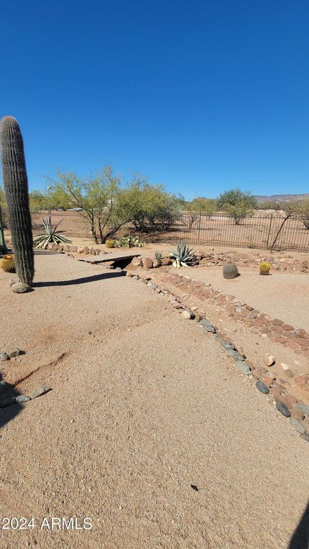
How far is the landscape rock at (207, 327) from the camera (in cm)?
479.7
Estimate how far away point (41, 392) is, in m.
2.803
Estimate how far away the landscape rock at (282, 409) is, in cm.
294.8
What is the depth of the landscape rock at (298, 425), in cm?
275.2
